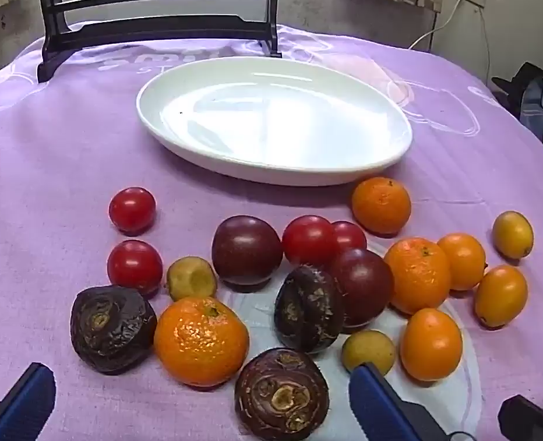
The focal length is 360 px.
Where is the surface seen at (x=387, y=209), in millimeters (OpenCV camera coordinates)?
(79, -9, 236)

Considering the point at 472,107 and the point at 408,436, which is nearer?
the point at 408,436

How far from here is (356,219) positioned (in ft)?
0.845

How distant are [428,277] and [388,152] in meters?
0.147

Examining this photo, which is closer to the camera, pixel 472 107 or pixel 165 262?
pixel 165 262

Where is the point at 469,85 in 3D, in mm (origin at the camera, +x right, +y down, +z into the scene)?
(374, -254, 559)

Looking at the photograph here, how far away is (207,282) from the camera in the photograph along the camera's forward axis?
180mm

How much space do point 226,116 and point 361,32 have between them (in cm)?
99.8

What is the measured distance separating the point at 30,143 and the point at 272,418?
0.318 meters

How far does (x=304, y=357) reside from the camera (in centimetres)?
15.1

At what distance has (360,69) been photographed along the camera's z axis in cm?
49.8

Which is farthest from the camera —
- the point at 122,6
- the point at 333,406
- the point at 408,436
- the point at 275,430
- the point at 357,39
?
the point at 122,6

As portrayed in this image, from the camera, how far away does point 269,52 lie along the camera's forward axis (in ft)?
1.573

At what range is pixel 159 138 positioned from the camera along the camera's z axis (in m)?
0.250

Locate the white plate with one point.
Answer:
(392, 140)

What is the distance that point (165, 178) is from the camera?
10.37 inches

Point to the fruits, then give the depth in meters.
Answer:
[299, 285], 0.169 meters

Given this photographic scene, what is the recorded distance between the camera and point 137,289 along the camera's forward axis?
0.174 metres

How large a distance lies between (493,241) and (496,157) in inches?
6.79
